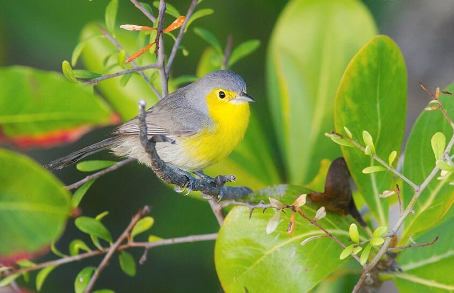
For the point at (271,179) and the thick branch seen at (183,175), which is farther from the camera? The point at (271,179), I'd say.
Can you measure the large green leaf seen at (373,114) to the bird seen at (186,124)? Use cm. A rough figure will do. That's roughly 13 cm.
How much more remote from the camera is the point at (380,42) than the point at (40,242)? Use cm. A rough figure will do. The point at (380,42) is farther by 13 cm.
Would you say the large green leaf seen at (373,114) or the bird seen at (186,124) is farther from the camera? The bird is deeper.
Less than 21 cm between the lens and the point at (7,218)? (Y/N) N
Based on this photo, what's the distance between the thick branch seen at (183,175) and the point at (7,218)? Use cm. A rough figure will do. They're about 15 cm apart.
